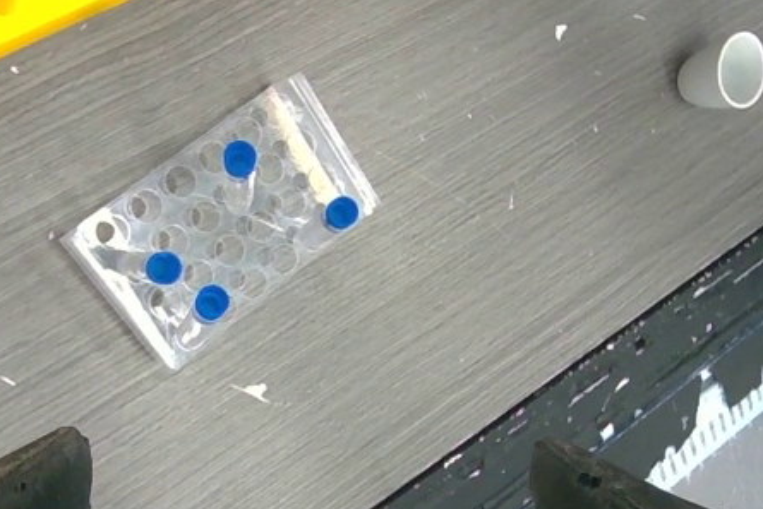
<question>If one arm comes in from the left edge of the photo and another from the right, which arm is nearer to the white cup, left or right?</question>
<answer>right</answer>
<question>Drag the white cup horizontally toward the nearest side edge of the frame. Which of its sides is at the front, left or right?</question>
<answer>right</answer>
